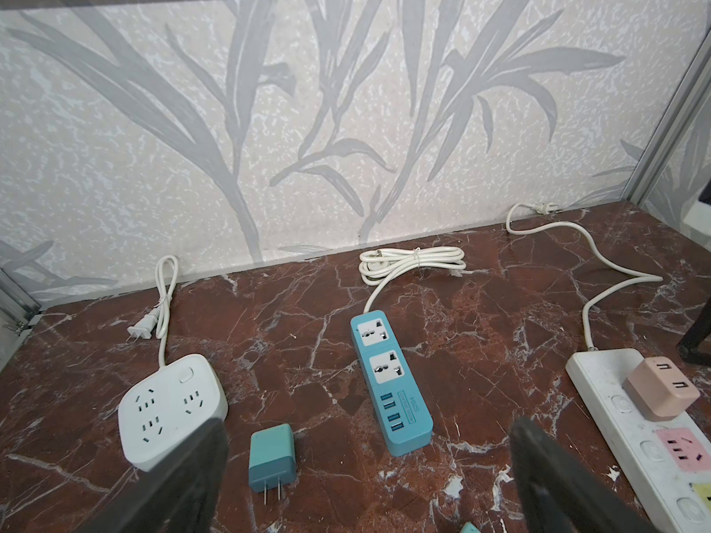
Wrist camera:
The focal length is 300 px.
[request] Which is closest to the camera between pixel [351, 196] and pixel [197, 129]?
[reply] pixel [197, 129]
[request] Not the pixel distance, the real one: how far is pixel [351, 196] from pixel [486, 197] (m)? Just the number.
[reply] 0.277
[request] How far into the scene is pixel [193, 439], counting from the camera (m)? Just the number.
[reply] 0.084
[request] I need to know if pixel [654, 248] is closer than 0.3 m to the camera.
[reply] No.
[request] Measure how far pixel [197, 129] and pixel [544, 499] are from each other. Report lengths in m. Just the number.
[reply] 0.513
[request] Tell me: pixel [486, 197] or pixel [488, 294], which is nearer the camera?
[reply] pixel [488, 294]
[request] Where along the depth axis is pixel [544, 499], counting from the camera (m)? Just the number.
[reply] 0.077
